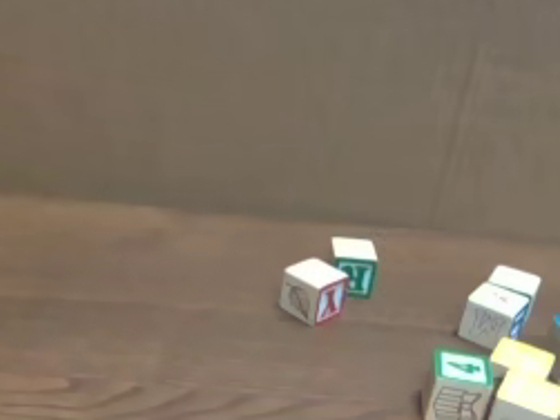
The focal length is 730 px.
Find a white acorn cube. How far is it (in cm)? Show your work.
Position in the image: (313, 282)
Edge pixels: (282, 286), (345, 298)
Apparent size = √((345 − 282)² + (298 − 286)²) = 64 px
Real size ≈ 4.2 cm
Distance from the camera = focal length × real size / apparent size = 730 × 4.2 / 64 = 47.9 cm
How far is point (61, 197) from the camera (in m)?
0.63
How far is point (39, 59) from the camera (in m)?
0.58
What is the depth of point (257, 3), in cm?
54.3
